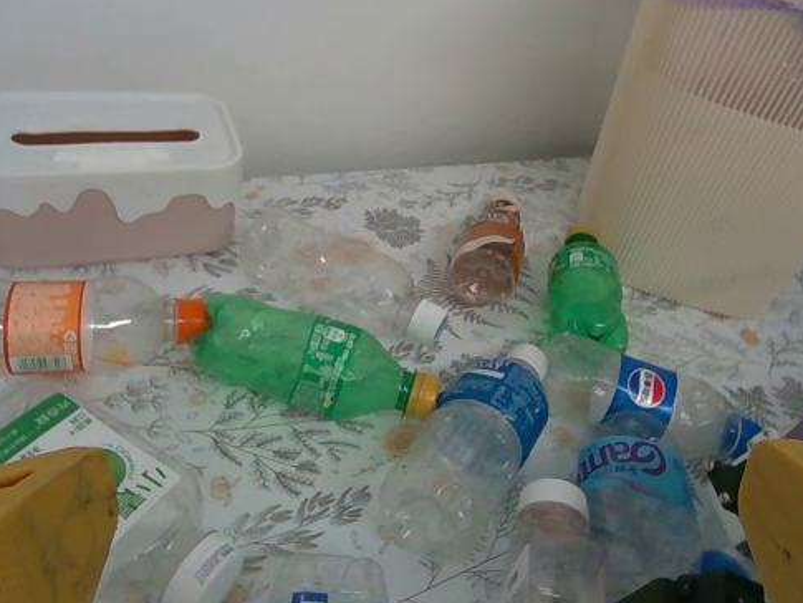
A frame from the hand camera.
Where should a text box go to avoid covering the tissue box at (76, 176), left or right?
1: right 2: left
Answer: 1
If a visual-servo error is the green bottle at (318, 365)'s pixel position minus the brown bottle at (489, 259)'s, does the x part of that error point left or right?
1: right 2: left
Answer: 2
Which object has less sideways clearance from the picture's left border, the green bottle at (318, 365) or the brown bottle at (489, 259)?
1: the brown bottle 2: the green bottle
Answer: 2
